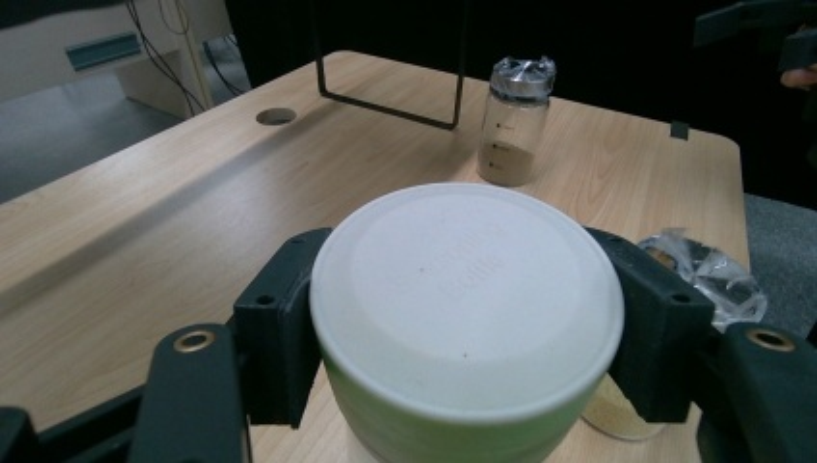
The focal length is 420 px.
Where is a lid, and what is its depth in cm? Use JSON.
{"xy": [467, 303], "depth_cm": 7.6}
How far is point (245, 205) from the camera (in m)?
0.45
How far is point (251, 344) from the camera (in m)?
0.07
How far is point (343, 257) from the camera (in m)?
0.09
